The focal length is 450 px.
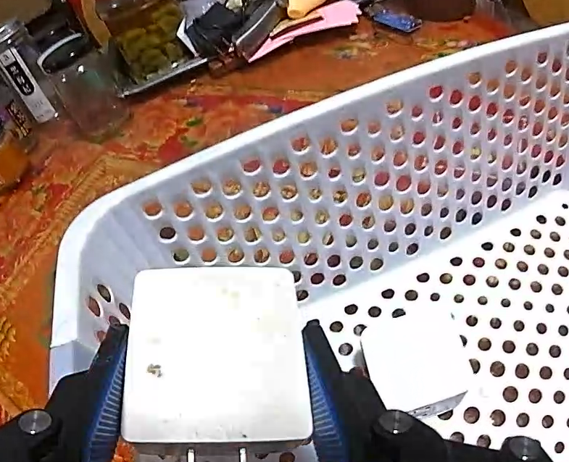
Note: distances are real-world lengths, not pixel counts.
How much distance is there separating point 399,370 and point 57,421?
156mm

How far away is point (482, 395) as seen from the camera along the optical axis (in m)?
0.200

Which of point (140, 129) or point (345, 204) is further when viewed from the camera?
point (140, 129)

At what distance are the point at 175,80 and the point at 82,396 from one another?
1.572 ft

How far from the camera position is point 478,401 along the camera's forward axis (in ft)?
0.651

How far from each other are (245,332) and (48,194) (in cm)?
39.6

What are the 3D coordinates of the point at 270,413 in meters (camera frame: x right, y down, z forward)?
(-0.002, 0.041, 0.095)

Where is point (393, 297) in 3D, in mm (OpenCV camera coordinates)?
(63, 38, 249)

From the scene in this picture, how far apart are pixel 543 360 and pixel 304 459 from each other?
0.134 meters

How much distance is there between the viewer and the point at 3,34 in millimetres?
416

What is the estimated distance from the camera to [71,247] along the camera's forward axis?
6.50 inches

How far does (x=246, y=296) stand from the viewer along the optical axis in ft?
0.380

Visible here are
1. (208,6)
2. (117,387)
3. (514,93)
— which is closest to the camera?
(117,387)

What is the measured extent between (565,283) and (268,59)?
1.268 ft

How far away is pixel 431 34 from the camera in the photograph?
44.3 cm

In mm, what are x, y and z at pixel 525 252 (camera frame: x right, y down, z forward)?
(152, 14, 250)

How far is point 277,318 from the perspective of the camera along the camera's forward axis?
4.44 inches

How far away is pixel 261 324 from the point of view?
4.34 inches

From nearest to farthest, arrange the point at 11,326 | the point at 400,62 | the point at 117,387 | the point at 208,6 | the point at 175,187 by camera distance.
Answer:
1. the point at 117,387
2. the point at 175,187
3. the point at 11,326
4. the point at 400,62
5. the point at 208,6

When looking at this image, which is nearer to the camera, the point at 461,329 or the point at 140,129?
the point at 461,329

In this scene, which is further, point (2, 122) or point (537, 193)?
point (2, 122)

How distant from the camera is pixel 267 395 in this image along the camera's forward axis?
0.320ft

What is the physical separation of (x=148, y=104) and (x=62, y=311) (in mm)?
386
